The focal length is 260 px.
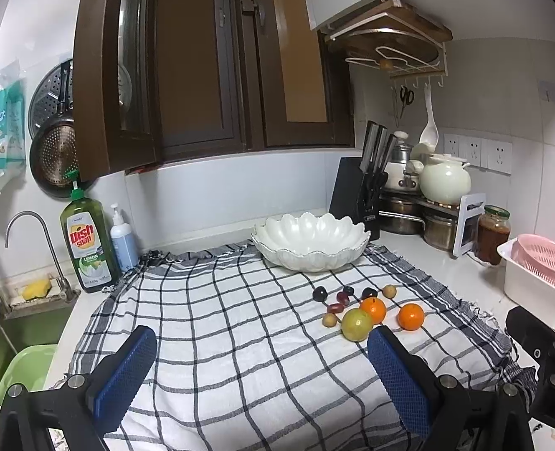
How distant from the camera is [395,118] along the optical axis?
2.528ft

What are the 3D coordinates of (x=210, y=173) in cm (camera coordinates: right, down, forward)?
(-17.8, -14.2, 66.4)

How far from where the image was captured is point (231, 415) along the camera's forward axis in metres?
0.230

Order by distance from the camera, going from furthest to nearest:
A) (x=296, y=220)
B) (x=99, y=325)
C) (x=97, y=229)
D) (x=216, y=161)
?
(x=296, y=220) > (x=216, y=161) > (x=97, y=229) > (x=99, y=325)

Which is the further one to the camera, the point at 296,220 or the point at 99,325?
the point at 296,220

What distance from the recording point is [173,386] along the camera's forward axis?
0.266 m

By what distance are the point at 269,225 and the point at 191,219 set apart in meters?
0.213

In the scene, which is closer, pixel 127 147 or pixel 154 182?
pixel 127 147

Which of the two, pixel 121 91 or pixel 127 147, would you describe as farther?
pixel 121 91

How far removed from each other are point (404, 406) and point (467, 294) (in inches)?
19.81

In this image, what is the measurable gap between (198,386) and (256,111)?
28.53 inches

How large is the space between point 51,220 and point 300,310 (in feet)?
2.227

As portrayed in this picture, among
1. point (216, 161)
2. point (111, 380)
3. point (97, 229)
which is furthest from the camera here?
point (216, 161)

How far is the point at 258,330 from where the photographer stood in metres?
0.379

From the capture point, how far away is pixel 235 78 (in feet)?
2.452

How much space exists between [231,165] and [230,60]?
0.394m

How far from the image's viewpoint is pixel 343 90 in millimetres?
830

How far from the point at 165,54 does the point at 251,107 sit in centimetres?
35.1

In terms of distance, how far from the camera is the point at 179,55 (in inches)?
26.03

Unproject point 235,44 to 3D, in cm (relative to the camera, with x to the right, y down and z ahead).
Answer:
(-12.4, -60.3, 68.6)

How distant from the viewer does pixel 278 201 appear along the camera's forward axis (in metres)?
0.771

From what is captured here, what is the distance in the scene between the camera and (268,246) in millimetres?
648

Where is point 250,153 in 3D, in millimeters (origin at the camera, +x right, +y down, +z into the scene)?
(-74, -207, 718)
